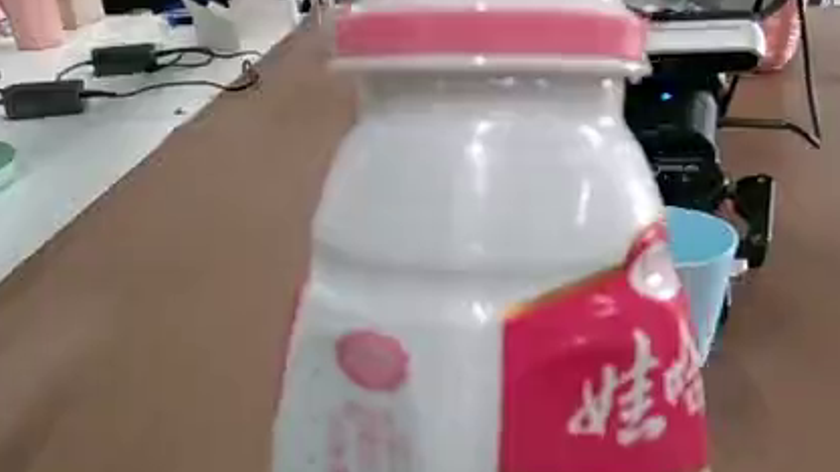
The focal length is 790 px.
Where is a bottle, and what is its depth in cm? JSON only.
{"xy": [491, 438], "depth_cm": 8.5}
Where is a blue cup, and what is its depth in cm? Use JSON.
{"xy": [701, 239], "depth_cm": 46.4}
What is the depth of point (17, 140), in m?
0.874
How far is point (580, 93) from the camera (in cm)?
9.4
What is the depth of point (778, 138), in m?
0.844
